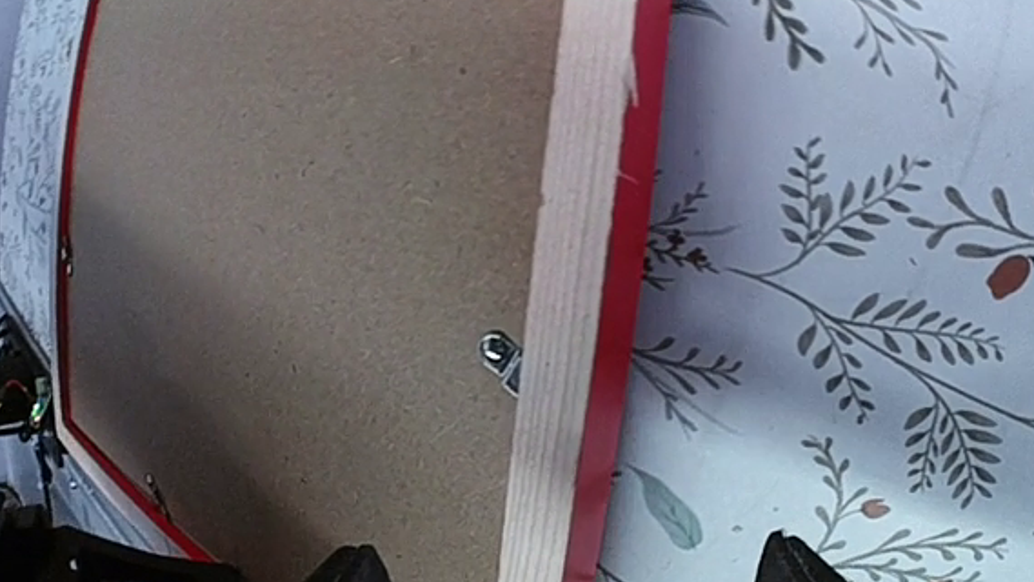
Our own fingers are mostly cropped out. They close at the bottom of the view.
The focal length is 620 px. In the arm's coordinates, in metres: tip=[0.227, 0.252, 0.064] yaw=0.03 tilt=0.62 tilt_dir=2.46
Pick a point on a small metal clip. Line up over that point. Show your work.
Small metal clip: at (502, 353)
Where the gripper would land: (680, 460)
Error right in the picture ≈ -0.042 m
Error up in the picture ≈ 0.026 m
Picture right, in the arm's axes = (cos(yaw), sin(yaw)) = (cos(0.03), sin(0.03)) = (1.000, 0.030)
Picture up, in the arm's axes = (-sin(yaw), cos(yaw)) = (-0.030, 1.000)
Move = error right × picture right + error up × picture up = -0.042 × (1.000, 0.030) + 0.026 × (-0.030, 1.000) = (-0.043, 0.025) m
Target = tip + move = (0.227, 0.252) + (-0.043, 0.025) = (0.184, 0.277) m
Length of the move = √((-0.043)² + 0.025²) = 0.050 m
Lined up to begin with (within 0.02 m)? 0.050 ≥ 0.02, so no
